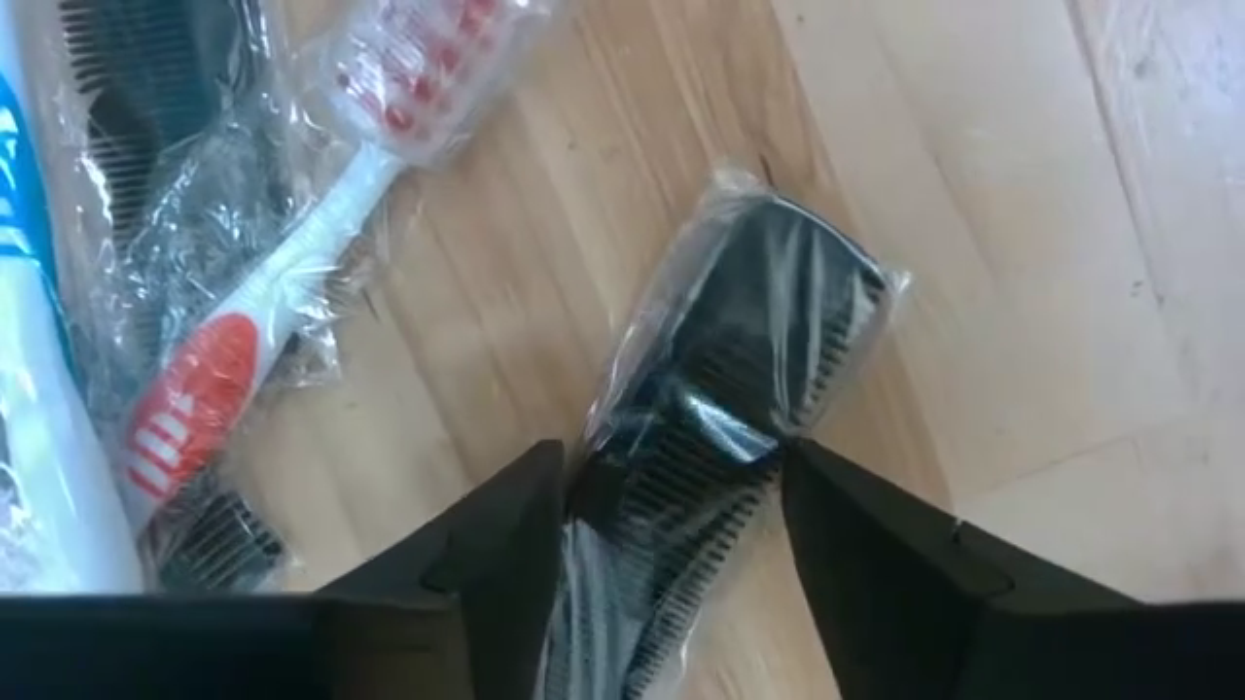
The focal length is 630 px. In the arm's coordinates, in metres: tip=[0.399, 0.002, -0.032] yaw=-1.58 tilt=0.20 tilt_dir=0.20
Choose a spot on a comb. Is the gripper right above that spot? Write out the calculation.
Comb: pixel (746, 362)
Where the gripper would land: (684, 465)
Offset right in the image ≈ 0.006 m
Offset up in the image ≈ 0.022 m
Image right, in the arm's axes = (cos(yaw), sin(yaw)) = (cos(-1.58), sin(-1.58)) = (-0.009, -1.000)
Image up, in the arm's axes = (-sin(yaw), cos(yaw)) = (1.000, -0.009)
Move = offset right · image right + offset up · image up = 0.006 · (-0.009, -1.000) + 0.022 · (1.000, -0.009) = (0.022, -0.006) m
Goal = tip + move = (0.399, 0.002) + (0.022, -0.006) = (0.421, -0.004) m
Length of the move = √(0.022² + (-0.006)²) = 0.023 m
Lined up (within 0.02 m)? 0.023 ≥ 0.02, so no
